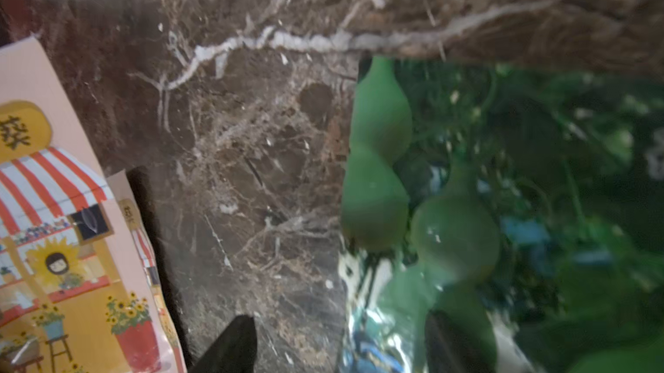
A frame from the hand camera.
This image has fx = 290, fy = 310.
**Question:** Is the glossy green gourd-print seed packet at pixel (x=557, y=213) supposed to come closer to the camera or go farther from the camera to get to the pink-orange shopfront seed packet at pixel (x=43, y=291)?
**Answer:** farther

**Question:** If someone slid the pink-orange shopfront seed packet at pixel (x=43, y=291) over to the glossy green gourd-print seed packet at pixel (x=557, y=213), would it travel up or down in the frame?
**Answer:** up

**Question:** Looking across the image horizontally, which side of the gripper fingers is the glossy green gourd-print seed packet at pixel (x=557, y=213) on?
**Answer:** right

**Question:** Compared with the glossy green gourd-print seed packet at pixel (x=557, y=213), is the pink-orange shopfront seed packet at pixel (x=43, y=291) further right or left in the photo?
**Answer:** left

